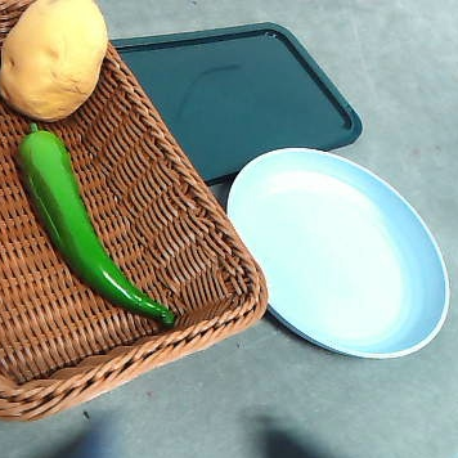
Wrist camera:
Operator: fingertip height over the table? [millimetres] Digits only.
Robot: 220
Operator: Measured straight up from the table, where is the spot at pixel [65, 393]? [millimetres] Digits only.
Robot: 63
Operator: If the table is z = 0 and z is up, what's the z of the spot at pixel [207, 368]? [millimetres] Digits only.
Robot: 0
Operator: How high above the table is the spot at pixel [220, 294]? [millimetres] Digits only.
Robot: 45
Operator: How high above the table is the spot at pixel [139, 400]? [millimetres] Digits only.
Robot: 0
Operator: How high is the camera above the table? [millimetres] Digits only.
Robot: 341
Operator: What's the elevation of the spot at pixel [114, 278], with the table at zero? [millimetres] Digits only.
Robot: 33
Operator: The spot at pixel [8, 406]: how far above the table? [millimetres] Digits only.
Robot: 64
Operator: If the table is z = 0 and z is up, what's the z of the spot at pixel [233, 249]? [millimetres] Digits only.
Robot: 63
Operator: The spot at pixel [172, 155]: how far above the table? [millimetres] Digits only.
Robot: 64
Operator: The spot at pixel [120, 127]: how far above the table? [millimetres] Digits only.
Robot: 44
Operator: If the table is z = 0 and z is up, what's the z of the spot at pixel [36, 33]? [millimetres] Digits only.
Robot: 81
